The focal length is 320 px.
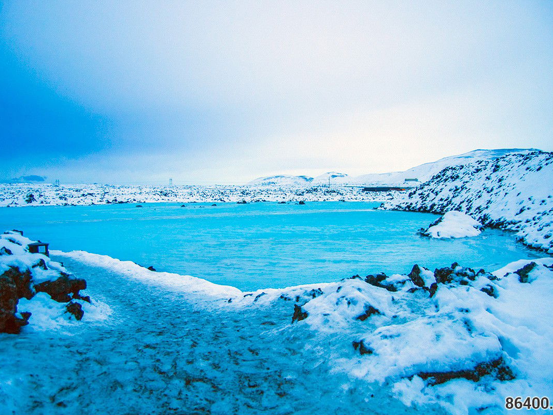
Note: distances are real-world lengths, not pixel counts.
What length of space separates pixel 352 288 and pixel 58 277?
553cm

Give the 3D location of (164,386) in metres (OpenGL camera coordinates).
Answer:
(-1.29, -2.06, -3.62)

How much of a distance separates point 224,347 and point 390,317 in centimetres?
276

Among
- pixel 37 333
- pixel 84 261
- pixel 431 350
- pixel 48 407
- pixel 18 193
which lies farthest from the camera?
pixel 18 193

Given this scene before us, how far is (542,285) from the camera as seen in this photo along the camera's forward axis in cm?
569

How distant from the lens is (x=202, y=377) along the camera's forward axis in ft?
12.6

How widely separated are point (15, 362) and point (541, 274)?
27.4 feet

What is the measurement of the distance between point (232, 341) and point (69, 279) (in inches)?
141

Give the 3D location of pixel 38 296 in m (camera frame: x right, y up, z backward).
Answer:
(-4.24, -1.59, -5.50)

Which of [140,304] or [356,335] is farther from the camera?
[140,304]

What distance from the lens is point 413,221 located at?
83.6 ft

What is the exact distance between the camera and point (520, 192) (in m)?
20.2

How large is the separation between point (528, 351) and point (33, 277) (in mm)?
7766

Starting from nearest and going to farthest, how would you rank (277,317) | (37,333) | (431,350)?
(431,350)
(37,333)
(277,317)

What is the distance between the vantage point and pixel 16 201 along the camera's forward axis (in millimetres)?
55905

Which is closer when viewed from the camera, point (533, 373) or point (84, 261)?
point (533, 373)

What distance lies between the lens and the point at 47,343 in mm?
4468

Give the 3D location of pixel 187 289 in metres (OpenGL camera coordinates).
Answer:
(-2.26, -2.09, -8.03)

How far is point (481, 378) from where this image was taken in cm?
355

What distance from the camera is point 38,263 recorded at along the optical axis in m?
6.20

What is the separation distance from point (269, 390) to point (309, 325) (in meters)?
1.68

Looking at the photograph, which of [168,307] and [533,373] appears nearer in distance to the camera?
[533,373]

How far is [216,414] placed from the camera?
3.17 meters
